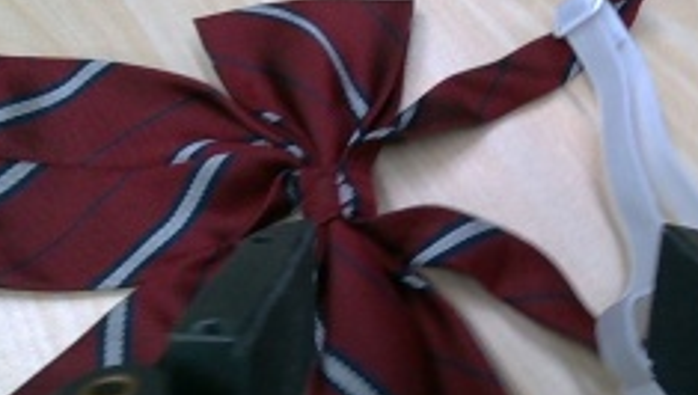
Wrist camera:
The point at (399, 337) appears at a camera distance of 13.5cm.
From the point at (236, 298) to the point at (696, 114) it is 14.3cm.
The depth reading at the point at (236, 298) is 7.6cm.
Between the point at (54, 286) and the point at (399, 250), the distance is 8.0cm.
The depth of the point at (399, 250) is 14.5cm.
